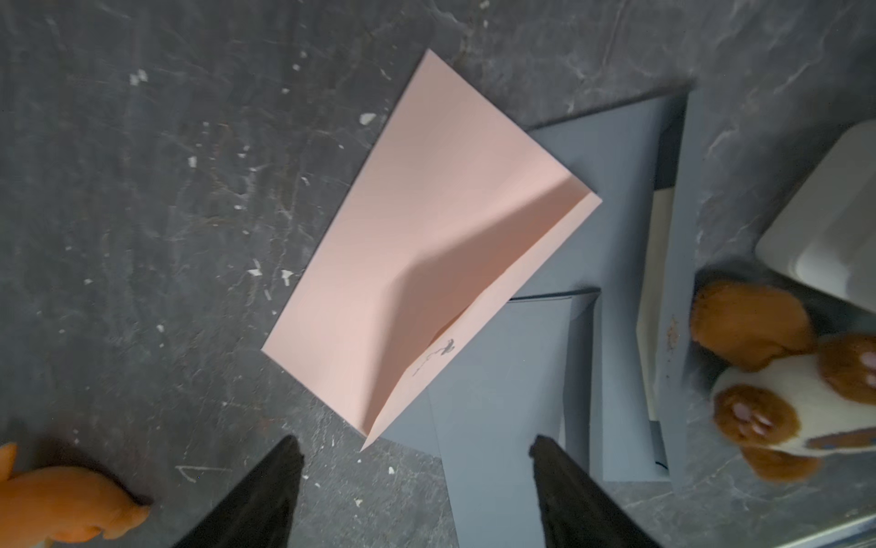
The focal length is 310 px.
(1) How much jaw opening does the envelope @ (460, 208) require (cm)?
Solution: 11.3 cm
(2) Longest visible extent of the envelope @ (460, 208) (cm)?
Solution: 22.5 cm
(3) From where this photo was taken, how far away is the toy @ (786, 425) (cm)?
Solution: 14.0 cm
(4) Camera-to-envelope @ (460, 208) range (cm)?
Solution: 17.8 cm
